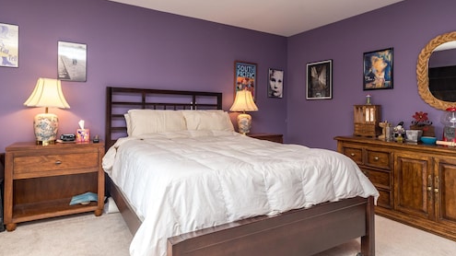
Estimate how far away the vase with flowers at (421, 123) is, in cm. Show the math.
Edge pixels: (422, 111), (422, 136)
Real size ≈ 28.4 cm
Size in pixels = 136 − 111 = 25 px
Focal length ≈ 280 px
Distance from the camera = focal length × real size / size in pixels = 280 × 28.4 / 25 = 318.1 cm
